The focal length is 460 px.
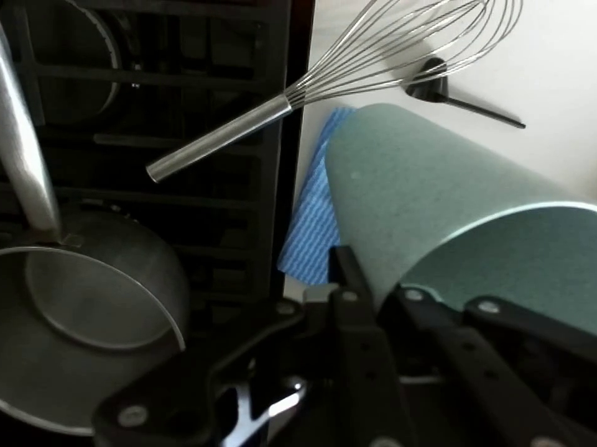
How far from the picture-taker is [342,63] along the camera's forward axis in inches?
14.80

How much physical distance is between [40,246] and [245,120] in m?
0.170

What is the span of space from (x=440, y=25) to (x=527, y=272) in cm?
24.9

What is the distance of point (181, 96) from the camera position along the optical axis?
36.9 cm

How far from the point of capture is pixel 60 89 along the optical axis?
0.369 meters

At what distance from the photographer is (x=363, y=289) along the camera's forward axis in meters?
0.139

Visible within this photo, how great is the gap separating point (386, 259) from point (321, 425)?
69 mm

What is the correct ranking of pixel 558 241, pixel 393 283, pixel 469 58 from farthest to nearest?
pixel 469 58, pixel 558 241, pixel 393 283

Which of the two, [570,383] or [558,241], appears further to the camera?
[558,241]

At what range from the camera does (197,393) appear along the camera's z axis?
90 mm

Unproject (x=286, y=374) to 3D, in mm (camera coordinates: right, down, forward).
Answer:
(-3, 41, 123)

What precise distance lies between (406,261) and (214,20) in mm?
289

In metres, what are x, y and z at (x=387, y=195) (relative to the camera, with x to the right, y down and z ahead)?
(0.031, -0.010, 0.162)

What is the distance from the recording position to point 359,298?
0.130m

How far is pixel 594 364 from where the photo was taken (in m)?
0.102

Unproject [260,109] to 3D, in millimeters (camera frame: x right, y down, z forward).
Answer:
(-29, -86, 344)

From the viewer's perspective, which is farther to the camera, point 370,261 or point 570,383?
point 370,261

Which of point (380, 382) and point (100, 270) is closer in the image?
point (380, 382)

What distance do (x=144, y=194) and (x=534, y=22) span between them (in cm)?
34.5

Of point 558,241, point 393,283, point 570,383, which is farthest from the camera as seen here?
point 558,241

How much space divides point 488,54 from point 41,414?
488 millimetres

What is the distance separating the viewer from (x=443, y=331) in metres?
0.106

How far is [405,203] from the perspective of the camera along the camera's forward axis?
0.503 feet
